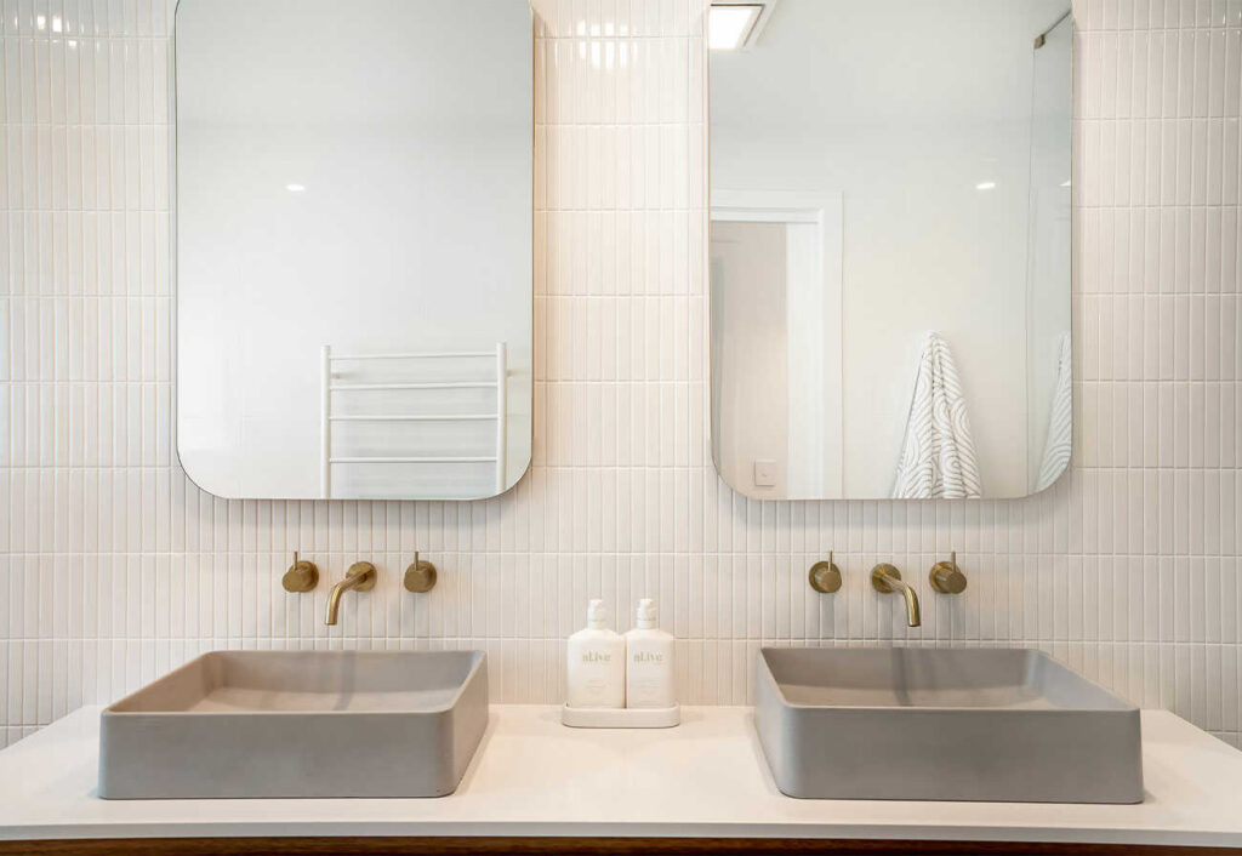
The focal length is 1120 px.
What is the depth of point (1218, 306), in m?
1.79
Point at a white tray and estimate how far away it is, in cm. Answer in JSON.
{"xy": [620, 717], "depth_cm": 168.3}
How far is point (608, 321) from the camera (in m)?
1.81
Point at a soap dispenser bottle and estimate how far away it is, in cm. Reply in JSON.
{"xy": [649, 661], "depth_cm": 170.2}
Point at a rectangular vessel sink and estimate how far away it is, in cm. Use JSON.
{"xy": [297, 725], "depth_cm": 143.2}
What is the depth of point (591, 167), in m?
1.80
